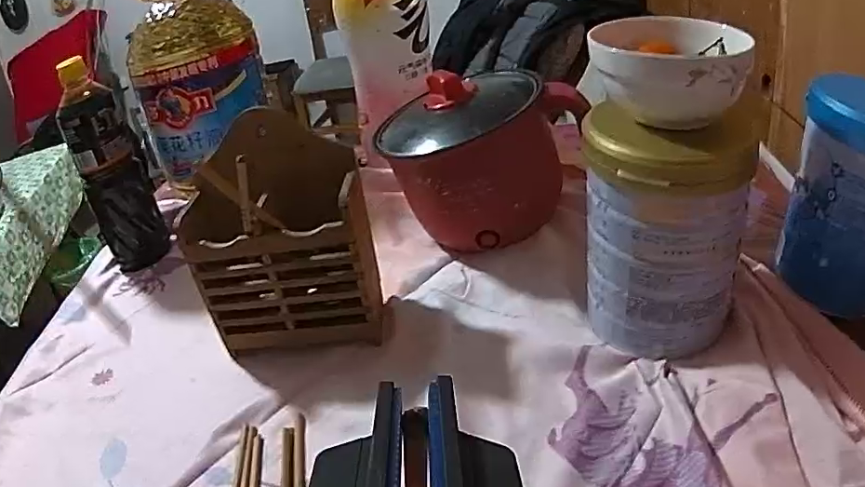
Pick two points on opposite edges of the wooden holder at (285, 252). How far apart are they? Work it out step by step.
Real size ≈ 20.5 cm
Edges: (246, 111), (301, 350)
Size in pixels = √((301 - 246)² + (350 - 111)²) = 245 px
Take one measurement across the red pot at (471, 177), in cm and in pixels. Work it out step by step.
Real size ≈ 18.0 cm
Edges: (417, 220), (551, 84)
Size in pixels = √((551 - 417)² + (220 - 84)²) = 191 px
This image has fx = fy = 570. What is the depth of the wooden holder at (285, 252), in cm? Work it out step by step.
Distance = focal length × real size / size in pixels = 570 × 20.5 / 245 = 47.7 cm
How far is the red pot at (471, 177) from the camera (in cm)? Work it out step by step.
Distance = focal length × real size / size in pixels = 570 × 18.0 / 191 = 53.7 cm
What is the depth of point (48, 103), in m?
2.389
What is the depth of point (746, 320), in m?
0.404
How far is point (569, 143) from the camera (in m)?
0.647
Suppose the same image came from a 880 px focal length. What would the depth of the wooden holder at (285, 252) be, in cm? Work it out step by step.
Distance = focal length × real size / size in pixels = 880 × 20.5 / 245 = 73.6 cm
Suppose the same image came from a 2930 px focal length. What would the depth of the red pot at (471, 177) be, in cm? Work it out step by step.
Distance = focal length × real size / size in pixels = 2930 × 18.0 / 191 = 276.1 cm
